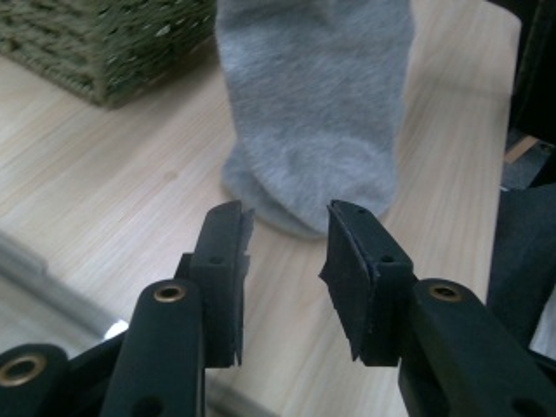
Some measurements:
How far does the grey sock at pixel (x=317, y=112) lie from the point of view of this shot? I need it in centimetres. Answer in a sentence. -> The z-distance from the camera to the grey sock at pixel (x=317, y=112) is 15.3 centimetres.
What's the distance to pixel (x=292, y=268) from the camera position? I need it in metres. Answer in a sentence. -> In camera coordinates, pixel (x=292, y=268) has a depth of 0.159 metres.
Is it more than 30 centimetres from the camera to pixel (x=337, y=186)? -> Nope.
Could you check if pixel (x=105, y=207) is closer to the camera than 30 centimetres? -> Yep.
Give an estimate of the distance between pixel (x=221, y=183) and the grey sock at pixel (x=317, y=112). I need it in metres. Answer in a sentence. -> The 3D distance between pixel (x=221, y=183) and the grey sock at pixel (x=317, y=112) comes to 0.055 metres.
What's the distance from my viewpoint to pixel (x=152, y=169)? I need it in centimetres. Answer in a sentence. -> From the viewpoint of this photo, pixel (x=152, y=169) is 16.9 centimetres away.
